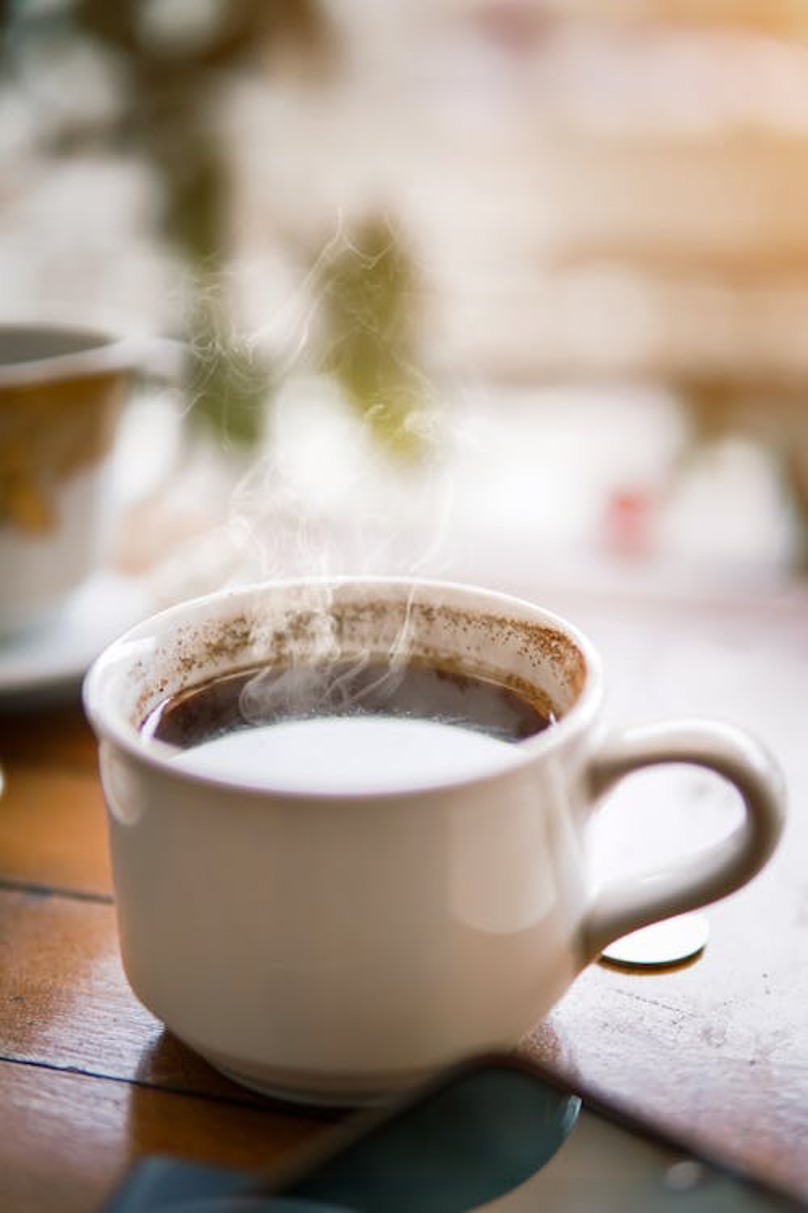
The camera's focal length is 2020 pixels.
Query: What is the distance between the camera and the white ceramic mug at 385,869?
Result: approx. 12.4 inches
Query: From the camera's viewpoint, is the point at 29,922 closer in than the mug rim at 265,788? (Y/N)
Result: N
Query: Does the point at 50,714 appear deeper in the image than the point at 241,720? (Y/N)
Result: Y
Query: Estimate the distance from the camera to the mug handle.
Result: approx. 13.5 inches
Query: Report the point-to-point distance between the mug rim at 265,788 and the mug handle at 708,861.
Result: approx. 3.2 inches
Query: For this image, determine the depth of the point at 165,631.
Result: approx. 14.6 inches
